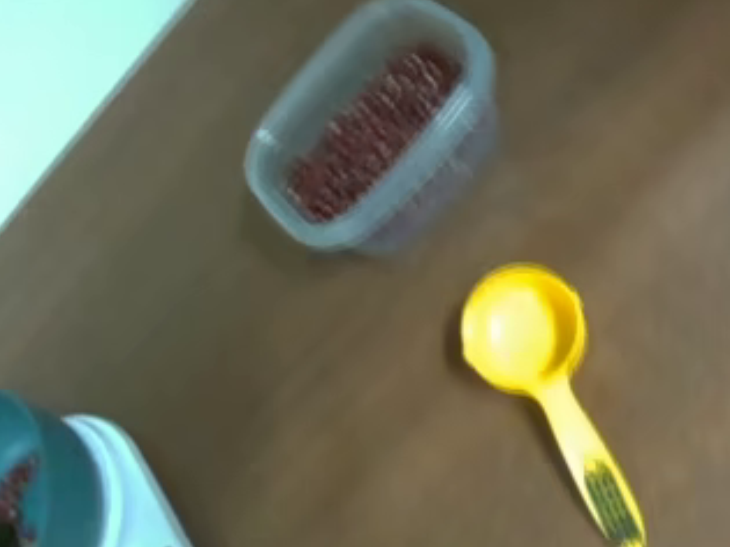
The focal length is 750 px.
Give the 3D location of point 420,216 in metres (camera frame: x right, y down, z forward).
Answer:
(0.035, -0.035, 0.472)

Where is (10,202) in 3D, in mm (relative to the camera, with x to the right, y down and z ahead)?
(-345, -69, 745)

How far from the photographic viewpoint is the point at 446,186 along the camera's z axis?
18.40 inches

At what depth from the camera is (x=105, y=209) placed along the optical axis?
2.223 ft

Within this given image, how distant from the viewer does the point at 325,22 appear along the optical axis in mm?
615

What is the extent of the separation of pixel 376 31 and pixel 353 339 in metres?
0.20

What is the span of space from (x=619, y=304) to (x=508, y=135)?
0.14 metres

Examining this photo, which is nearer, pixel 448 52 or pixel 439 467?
pixel 439 467

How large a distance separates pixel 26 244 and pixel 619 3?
561 mm

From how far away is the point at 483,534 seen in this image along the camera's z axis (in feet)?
1.32

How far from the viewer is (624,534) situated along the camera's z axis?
362 millimetres

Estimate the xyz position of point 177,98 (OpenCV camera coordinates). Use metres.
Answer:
(-0.167, -0.156, 0.681)

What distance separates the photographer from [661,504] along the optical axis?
0.36m

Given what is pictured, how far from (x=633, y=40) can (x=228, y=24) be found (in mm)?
372

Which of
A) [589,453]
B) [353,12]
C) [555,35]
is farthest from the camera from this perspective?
[353,12]

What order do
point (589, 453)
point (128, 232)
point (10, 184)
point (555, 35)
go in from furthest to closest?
1. point (10, 184)
2. point (128, 232)
3. point (555, 35)
4. point (589, 453)

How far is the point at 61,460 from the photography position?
462 mm

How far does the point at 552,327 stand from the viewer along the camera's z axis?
1.317 feet

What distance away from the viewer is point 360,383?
0.47 metres

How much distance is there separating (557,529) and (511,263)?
0.508ft

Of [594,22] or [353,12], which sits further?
[353,12]

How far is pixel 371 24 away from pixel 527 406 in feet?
0.84
